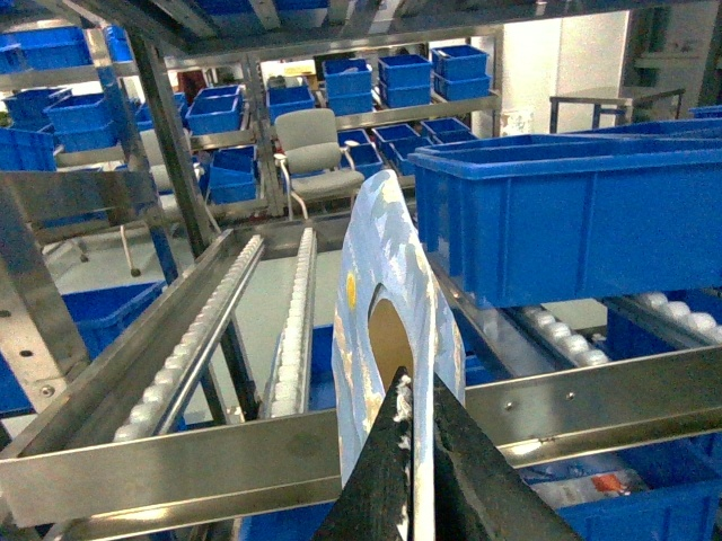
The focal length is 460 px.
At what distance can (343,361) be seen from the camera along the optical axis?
17.5 centimetres

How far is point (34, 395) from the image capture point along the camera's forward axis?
0.50m

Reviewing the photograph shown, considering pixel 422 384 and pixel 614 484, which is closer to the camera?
pixel 422 384

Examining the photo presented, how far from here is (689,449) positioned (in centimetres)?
81.1

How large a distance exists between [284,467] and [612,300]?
0.50 metres

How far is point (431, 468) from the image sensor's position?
0.238ft

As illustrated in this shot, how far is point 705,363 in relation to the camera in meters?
0.42

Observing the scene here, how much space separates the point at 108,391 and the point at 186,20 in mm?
728

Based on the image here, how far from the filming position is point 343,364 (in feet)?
0.57

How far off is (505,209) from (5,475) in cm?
53.4

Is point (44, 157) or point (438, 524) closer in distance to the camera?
point (438, 524)

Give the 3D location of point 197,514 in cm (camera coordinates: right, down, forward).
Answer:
(-15.9, 21.8, 41.2)

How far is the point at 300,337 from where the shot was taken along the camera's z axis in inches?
24.62

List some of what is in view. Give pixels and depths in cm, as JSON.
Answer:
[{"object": "bag", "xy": [384, 294], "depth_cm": 12.5}]

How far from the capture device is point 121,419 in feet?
1.64

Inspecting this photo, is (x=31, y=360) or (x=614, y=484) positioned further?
(x=614, y=484)

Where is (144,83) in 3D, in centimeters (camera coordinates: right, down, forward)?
(-46.0, -39.8, 91.7)

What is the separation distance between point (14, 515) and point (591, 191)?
0.64 m
